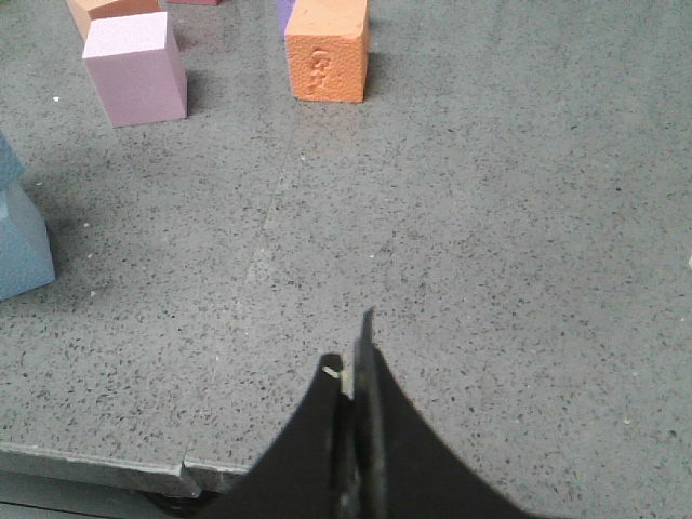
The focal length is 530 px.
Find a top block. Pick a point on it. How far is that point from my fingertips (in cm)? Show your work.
Where the fingertips would meet: at (356, 393), depth ≈ 11.7 cm
Top block: at (328, 37), depth ≈ 40.7 cm
Ahead = object depth - fingertip depth = 40.7 - 11.7 = 29.0 cm
Right of the fingertips ≈ -1.4 cm
Down from the fingertips ≈ -19.2 cm
Total distance = √(ahead² + right² + down²) = √(29.0² + (-1.4)² + (-19.2)²) = 34.8 cm
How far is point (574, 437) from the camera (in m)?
0.259
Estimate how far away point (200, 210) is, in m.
0.371
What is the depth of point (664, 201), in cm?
35.9
